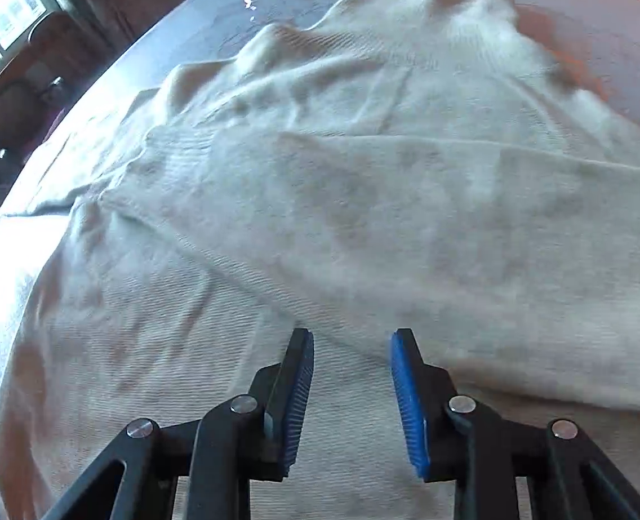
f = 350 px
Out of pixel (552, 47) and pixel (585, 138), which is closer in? pixel (585, 138)
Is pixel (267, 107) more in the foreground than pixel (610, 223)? no
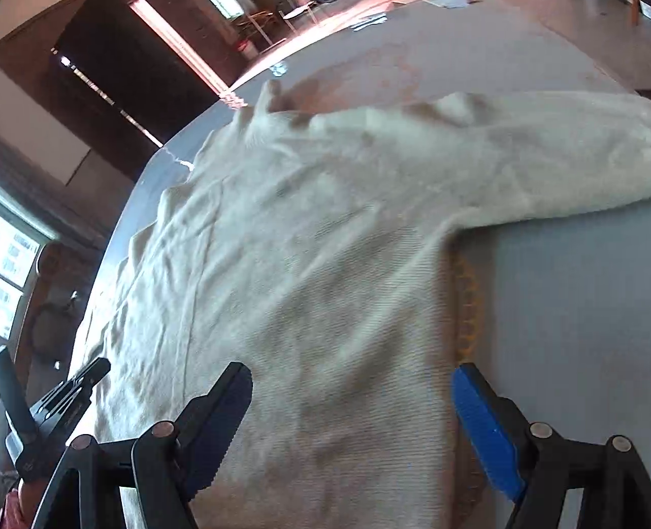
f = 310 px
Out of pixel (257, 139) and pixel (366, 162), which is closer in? pixel (366, 162)
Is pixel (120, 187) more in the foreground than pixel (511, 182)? no
